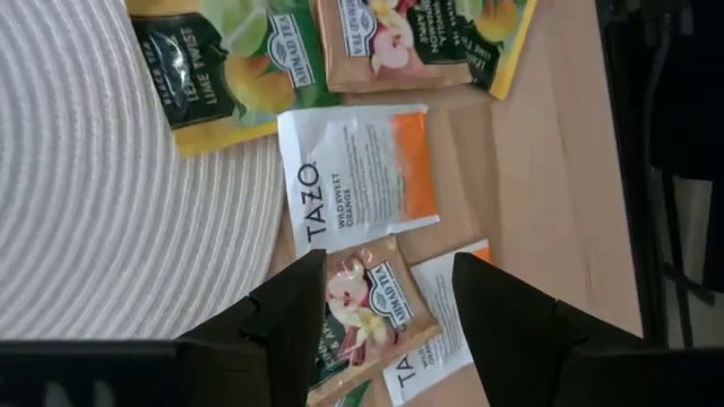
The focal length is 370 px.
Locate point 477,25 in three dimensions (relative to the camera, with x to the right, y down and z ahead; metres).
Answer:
(0.062, -0.100, 0.200)

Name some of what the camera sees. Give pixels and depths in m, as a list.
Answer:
- brown packet (368, 304): 0.189 m
- mat (102, 204): 0.145 m
- white-and-orange packet (356, 175): 0.181 m

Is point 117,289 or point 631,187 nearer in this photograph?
point 117,289

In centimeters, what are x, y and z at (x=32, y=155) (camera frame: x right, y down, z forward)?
(-12.5, -1.9, 13.7)

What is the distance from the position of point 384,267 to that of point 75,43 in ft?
0.53

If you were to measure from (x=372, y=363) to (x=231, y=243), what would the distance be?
9.6cm

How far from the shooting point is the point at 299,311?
2.85 inches

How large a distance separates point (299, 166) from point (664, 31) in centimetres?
23.5

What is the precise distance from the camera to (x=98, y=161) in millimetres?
144

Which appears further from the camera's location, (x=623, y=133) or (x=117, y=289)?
(x=623, y=133)

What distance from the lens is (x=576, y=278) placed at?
0.807 ft

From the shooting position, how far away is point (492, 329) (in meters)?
0.08

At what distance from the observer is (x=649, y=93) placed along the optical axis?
237mm

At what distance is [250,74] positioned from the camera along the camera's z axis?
15.9cm

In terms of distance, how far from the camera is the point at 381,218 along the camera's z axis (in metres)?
0.19

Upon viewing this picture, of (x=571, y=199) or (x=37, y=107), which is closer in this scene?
(x=37, y=107)

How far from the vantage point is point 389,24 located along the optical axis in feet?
0.60

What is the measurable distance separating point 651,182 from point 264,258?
274 mm
